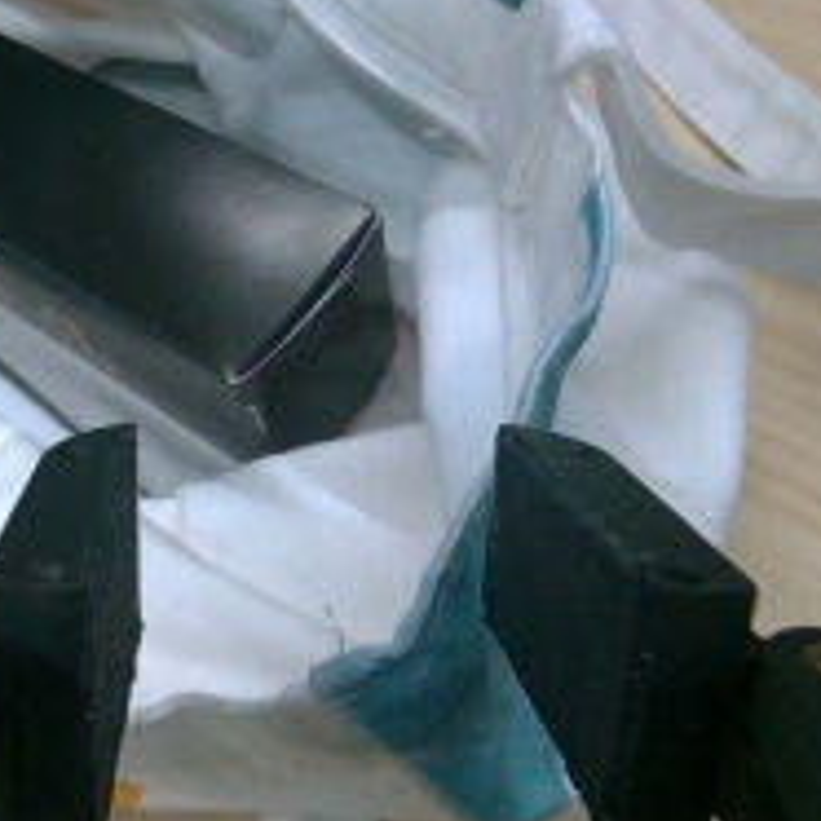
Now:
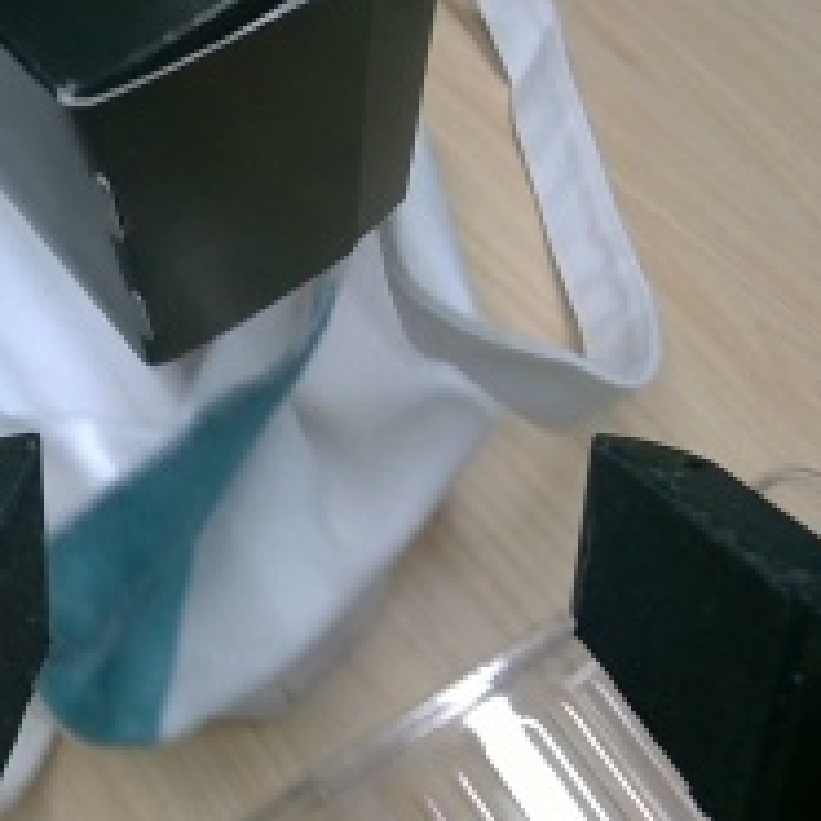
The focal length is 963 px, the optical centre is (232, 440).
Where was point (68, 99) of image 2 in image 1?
moved
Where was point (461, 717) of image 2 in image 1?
out of view
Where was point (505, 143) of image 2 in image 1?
hidden
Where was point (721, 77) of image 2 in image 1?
out of view
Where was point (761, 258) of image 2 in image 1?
out of view
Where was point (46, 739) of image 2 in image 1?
out of view
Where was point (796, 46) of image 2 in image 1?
out of view
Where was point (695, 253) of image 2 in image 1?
out of view
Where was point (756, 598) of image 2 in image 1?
on the gripper
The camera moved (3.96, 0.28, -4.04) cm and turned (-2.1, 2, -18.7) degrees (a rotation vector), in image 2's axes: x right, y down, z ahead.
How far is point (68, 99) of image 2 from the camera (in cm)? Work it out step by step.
Same point in image 1: it moved, so can't triangulate
Estimated depth ≈ 9.0 cm
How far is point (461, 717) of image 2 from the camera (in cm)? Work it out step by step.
Same point in image 1: out of view, so can't triangulate
Estimated depth ≈ 24.0 cm
